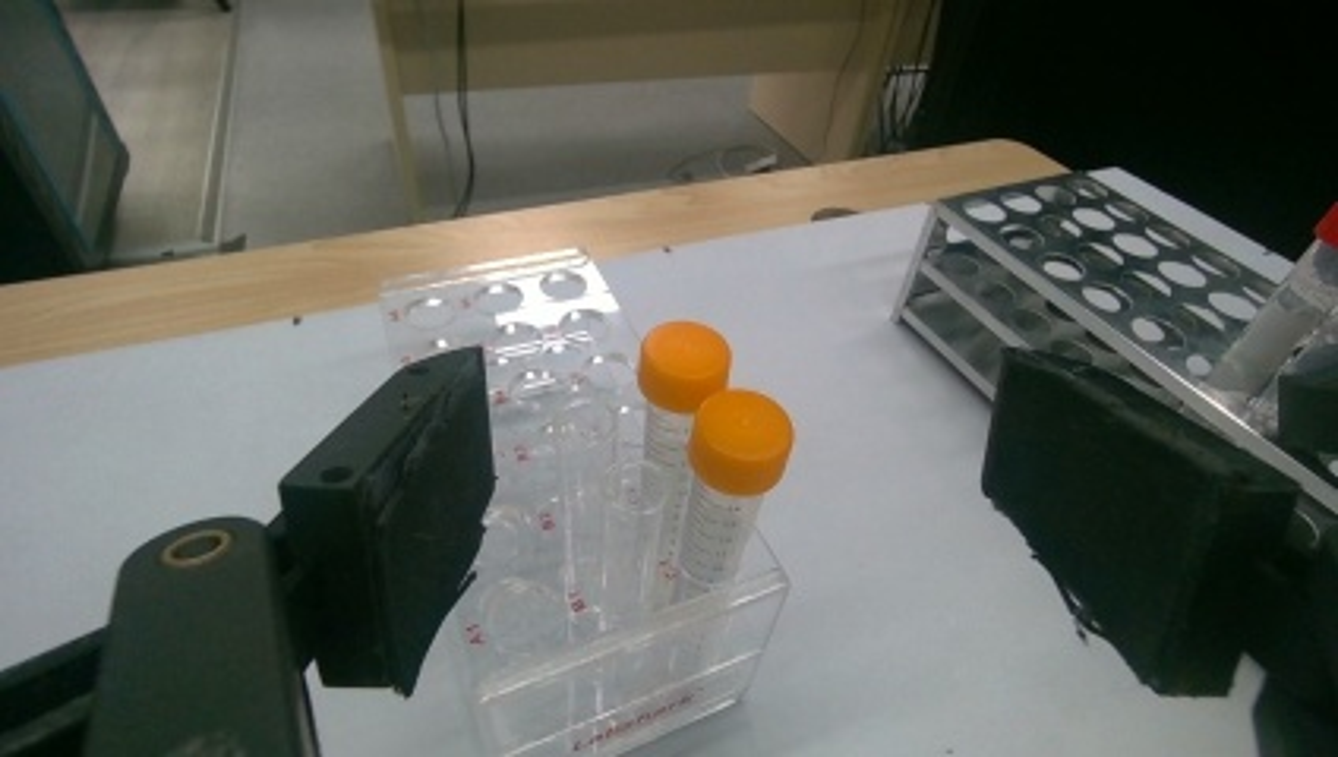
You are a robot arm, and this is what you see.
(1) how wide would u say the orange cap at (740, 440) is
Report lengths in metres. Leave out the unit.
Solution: 0.020
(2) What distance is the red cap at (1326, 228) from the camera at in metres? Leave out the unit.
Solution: 0.215
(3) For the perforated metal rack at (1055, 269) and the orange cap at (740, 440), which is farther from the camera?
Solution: perforated metal rack
